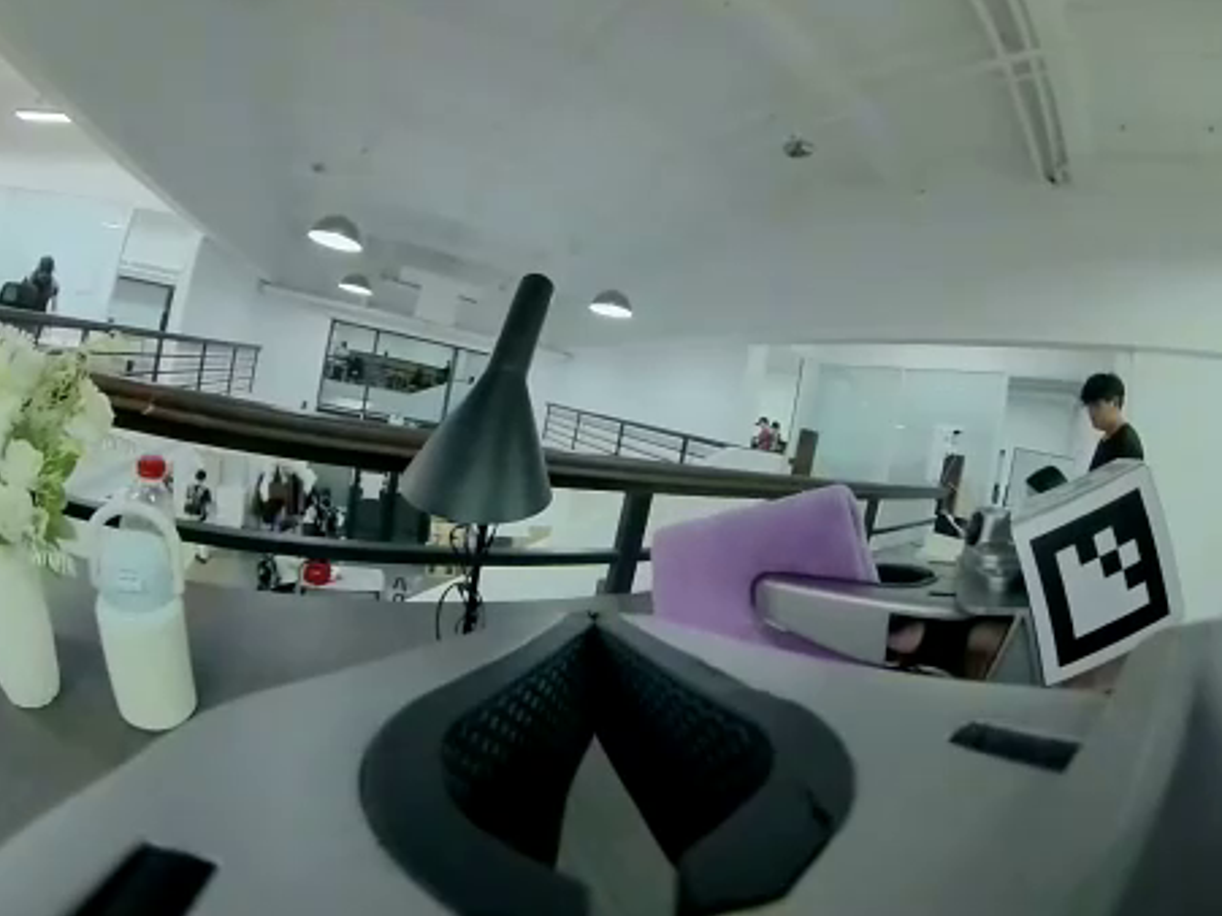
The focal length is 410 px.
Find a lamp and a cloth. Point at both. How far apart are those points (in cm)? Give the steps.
Lamp: pixel (489, 445), depth ≈ 36.2 cm
Cloth: pixel (754, 548), depth ≈ 20.9 cm
Offset in the image plane ≈ 18.9 cm
Depth offset = 36.2 − 20.9 = 15.3 cm
Total distance = √(offset in the image plane² + depth offset²) = √(18.9² + 15.3²) = 24.3 cm
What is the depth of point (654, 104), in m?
2.69
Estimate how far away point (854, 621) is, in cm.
15.8
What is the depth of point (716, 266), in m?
4.37
